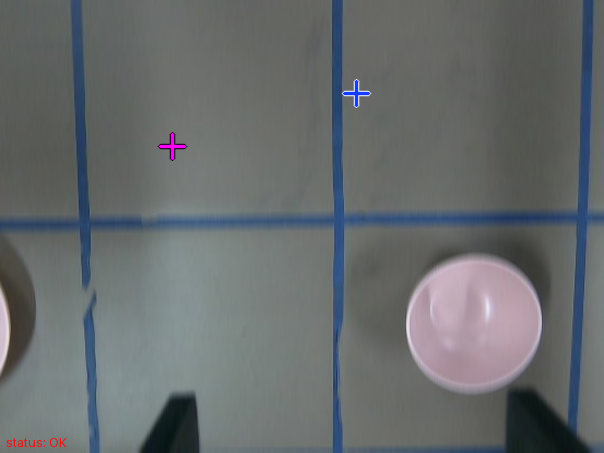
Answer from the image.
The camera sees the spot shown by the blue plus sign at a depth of 47.2 centimetres.
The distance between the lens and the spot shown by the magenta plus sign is 47.7 centimetres.
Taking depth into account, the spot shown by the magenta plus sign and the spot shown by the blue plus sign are 18.0 centimetres apart.
